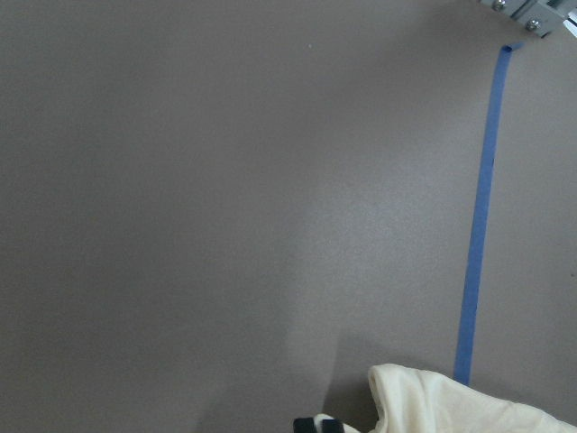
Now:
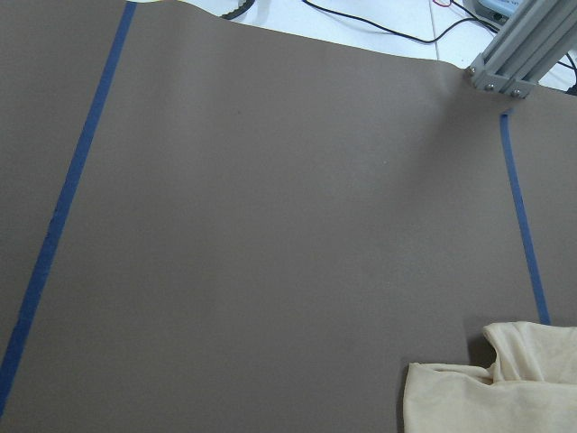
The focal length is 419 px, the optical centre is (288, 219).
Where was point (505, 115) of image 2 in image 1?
[509, 49]
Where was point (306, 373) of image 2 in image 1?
[35, 303]
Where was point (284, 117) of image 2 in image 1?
out of view
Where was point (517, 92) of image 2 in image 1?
[534, 24]
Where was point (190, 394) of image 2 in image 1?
out of view
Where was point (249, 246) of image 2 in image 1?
[31, 90]
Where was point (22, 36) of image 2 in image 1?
out of view
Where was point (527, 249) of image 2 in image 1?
[477, 229]
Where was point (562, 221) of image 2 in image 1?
[540, 207]
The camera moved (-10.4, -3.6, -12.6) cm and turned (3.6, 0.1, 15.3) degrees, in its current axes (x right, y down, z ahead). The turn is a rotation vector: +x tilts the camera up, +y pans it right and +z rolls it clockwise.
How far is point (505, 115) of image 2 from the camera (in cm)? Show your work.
Same point in image 1: (509, 49)
Lens distortion: small
With the camera's turn undone = (509, 49) rotated by (-3.6, -0.1, -15.3) degrees = (454, 29)
Parallax in y = 29 - 115 = -86 px
Pixels from centre = 29 - 219 = -190 px
Depth = (focal length * move down - pixels from centre * move ahead) / parallax = (419 * (-3.6) - (-190) * (-12.6)) / (-86) = (-1508.4 - 2394) / (-86) = -3902.4 / (-86) = 45.4 cm
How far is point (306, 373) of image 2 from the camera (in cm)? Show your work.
Same point in image 1: (35, 303)
Lens distortion: small
With the camera's turn undone = (35, 303) rotated by (-3.6, -0.1, -15.3) degrees = (64, 396)
Parallax in x = 64 - 306 = -242 px
Pixels from centre = 64 - 288 = -224 px
Depth = (focal length * move right - pixels from centre * move ahead) / parallax = (419 * (-10.4) - (-224) * (-12.6)) / (-242) = (-4357.6 - 2822.4) / (-242) = -7180 / (-242) = 29.7 cm
